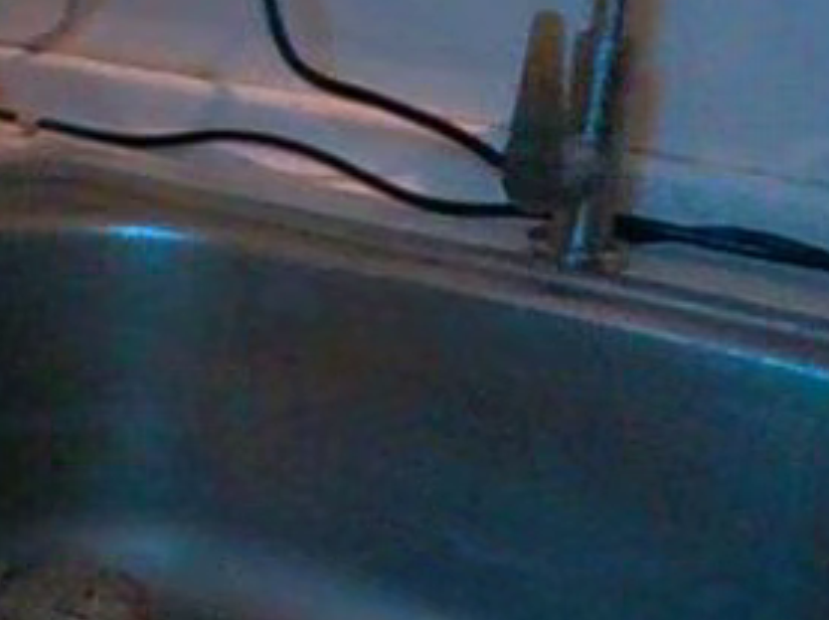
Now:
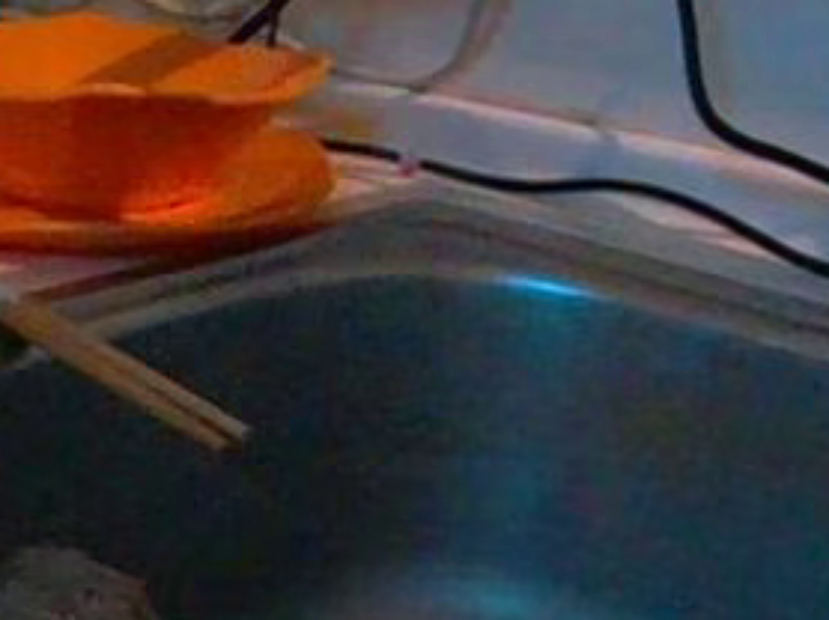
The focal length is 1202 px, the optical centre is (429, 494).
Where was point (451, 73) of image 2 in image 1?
[65, 31]
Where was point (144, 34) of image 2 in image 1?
out of view
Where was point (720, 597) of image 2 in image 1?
[353, 516]
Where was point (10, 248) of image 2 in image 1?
out of view
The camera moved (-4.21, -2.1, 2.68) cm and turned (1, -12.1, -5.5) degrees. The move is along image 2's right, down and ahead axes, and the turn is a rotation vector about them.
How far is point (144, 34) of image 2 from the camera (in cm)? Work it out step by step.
Same point in image 1: out of view, so can't triangulate
Depth ≈ 58.1 cm
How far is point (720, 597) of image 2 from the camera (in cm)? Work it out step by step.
Same point in image 1: (353, 516)
Lens distortion: small
With the camera's turn undone = (353, 516) rotated by (-1, 12.1, 5.5) degrees = (605, 542)
Disparity in x = 605 − 720 = -115 px
Pixels from centre = 605 − 429 = 176 px
Depth = (focal length × move right − pixels from centre × move ahead) ÷ disparity = (1202 × (-4.21) − 176 × 2.68) ÷ (-115) = (-5060.42 − 471.68) ÷ (-115) = -5532.1 ÷ (-115) = 48.1 cm
